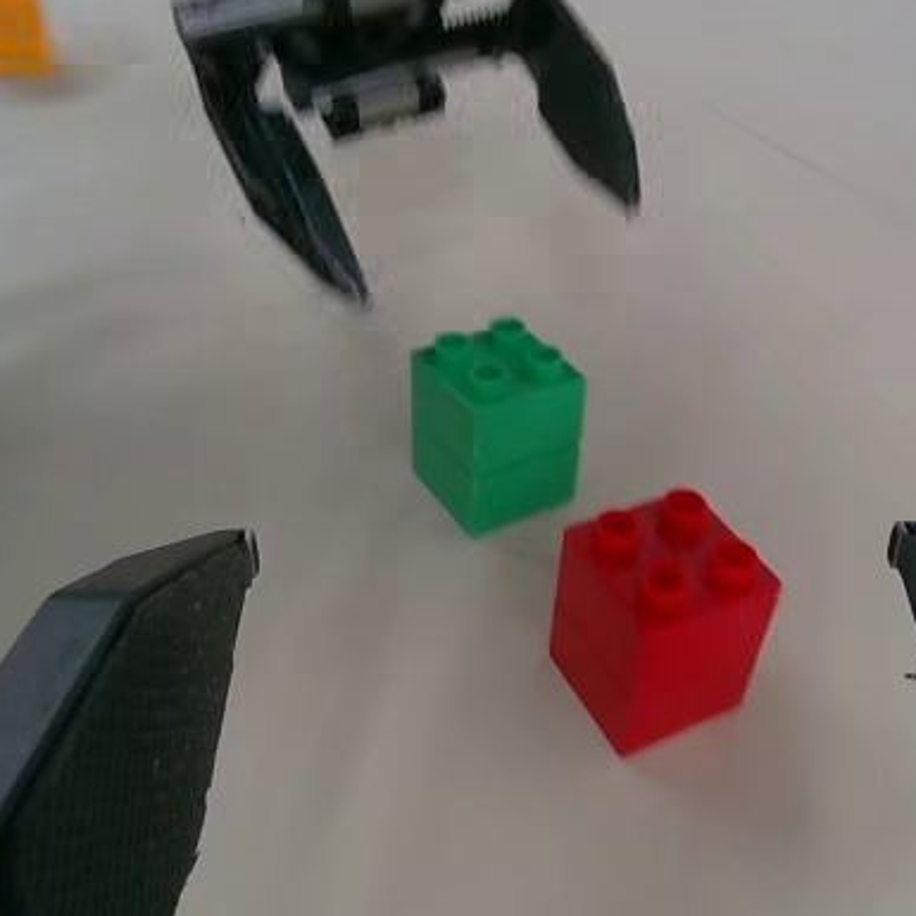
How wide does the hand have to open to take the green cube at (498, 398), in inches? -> 1.7 inches
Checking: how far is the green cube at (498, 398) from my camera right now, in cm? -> 22.0 centimeters
